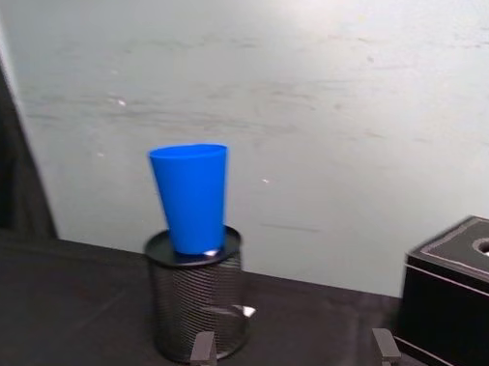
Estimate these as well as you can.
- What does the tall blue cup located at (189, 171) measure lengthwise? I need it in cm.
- 9.5 cm
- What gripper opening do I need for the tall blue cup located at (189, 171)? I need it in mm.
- 49 mm
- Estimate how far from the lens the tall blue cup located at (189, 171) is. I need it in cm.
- 28.0 cm
